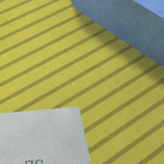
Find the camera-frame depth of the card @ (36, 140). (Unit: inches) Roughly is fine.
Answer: Maybe 8in.
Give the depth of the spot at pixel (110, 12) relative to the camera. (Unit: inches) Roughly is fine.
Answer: 11in, roughly.
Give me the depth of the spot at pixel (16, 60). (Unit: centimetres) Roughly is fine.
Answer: Its depth is about 25cm.
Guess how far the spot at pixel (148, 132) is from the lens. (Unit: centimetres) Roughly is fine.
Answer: 24cm from the camera.
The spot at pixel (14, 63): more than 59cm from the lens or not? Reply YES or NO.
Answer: NO.
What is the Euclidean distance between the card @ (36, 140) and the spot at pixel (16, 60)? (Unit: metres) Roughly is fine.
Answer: Somewhere around 0.09m.
